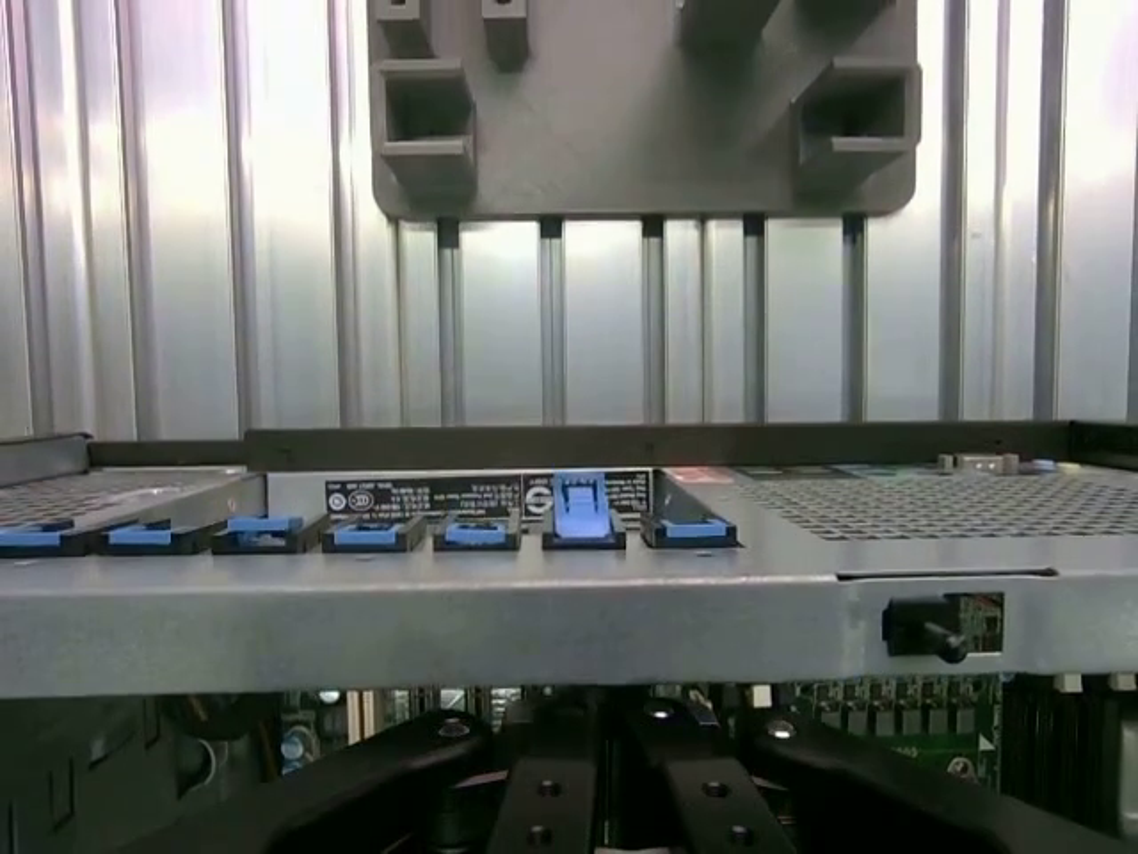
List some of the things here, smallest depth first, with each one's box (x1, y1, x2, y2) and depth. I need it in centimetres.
1. metal server chassis: [0, 423, 1138, 697], 10.8 cm
2. gray plastic bracket: [377, 59, 477, 199], 24.7 cm
3. gray plastic bracket: [793, 57, 921, 192], 24.8 cm
4. green circuit board: [777, 676, 1003, 790], 26.4 cm

